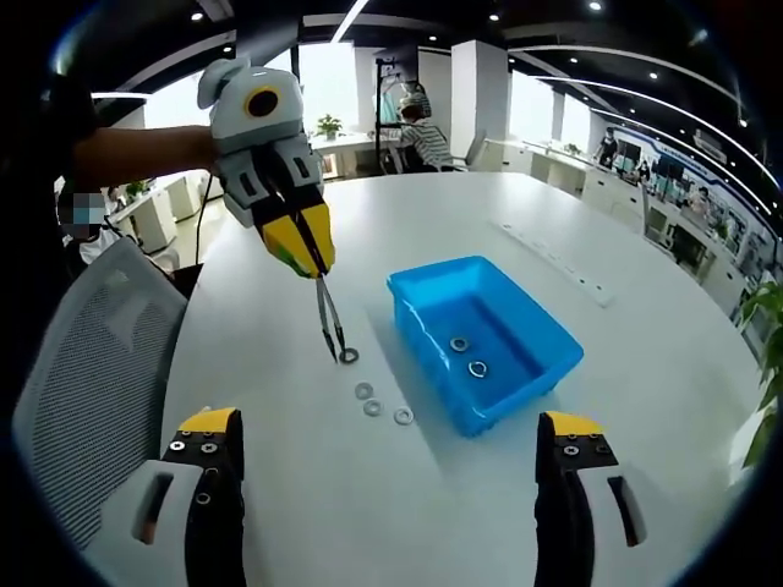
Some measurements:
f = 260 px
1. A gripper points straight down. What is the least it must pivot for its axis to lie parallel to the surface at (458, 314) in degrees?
Approx. 88 degrees.
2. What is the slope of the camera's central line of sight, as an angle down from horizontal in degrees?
Approx. 39 degrees.
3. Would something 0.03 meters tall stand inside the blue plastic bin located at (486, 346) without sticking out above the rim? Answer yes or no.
Yes.
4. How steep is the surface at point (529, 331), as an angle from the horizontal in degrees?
Approx. 82 degrees.
